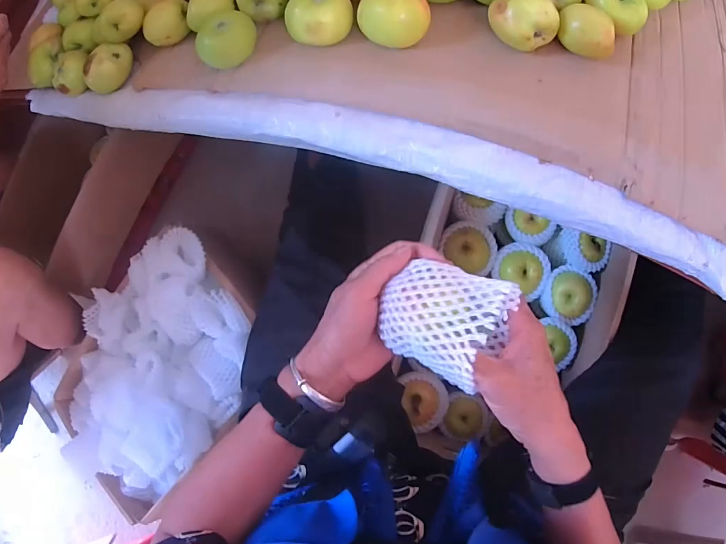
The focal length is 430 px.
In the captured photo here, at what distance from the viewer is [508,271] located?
59.1 cm

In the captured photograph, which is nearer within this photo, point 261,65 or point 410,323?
point 410,323

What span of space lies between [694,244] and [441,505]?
0.34 m

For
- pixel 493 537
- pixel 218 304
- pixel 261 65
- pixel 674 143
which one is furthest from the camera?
pixel 218 304

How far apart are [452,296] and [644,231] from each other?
8.29 inches

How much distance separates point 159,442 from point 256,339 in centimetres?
19.9

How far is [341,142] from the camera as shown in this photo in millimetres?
383

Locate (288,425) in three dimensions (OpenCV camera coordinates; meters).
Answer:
(-0.055, 0.112, 0.298)

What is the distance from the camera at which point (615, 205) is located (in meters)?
0.34

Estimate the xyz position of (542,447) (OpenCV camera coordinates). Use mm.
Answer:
(123, 117, 257)

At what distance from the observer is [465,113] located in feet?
1.18

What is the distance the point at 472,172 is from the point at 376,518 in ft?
0.99

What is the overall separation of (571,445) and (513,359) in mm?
77

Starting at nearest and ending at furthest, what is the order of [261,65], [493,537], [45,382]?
[493,537]
[261,65]
[45,382]

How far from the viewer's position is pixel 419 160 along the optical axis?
374mm

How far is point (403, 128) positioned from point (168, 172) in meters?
0.68

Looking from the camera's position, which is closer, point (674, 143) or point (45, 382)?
point (674, 143)

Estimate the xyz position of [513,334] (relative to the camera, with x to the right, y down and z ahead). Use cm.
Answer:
(10.5, 4.2, 28.5)

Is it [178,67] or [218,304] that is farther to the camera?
[218,304]

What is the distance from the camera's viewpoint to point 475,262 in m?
0.59

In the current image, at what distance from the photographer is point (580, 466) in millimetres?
255

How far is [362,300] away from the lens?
0.31 metres

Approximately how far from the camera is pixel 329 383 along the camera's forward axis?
1.025 feet
